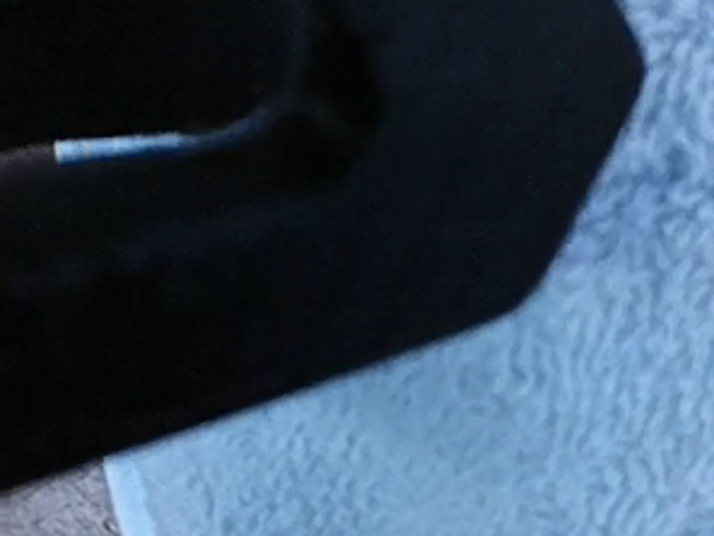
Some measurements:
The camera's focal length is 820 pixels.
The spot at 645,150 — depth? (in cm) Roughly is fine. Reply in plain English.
It's about 6 centimeters away.
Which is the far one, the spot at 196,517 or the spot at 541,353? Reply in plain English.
The farther one is the spot at 196,517.
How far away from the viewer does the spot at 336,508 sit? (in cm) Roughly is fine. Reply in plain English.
Maybe 8 centimeters.
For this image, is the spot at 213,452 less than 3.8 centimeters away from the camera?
no
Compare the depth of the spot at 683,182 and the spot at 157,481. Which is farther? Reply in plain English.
The spot at 157,481 is more distant.
